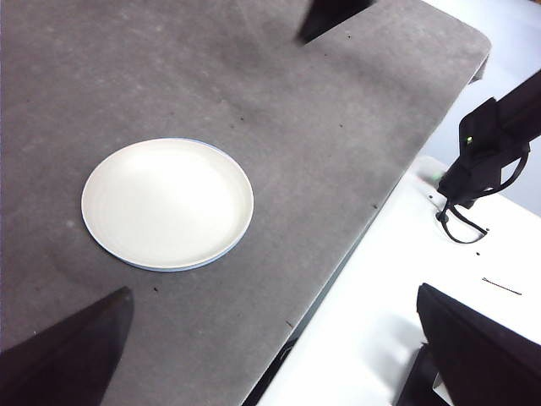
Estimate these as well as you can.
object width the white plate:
213 millimeters
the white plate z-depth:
503 millimeters
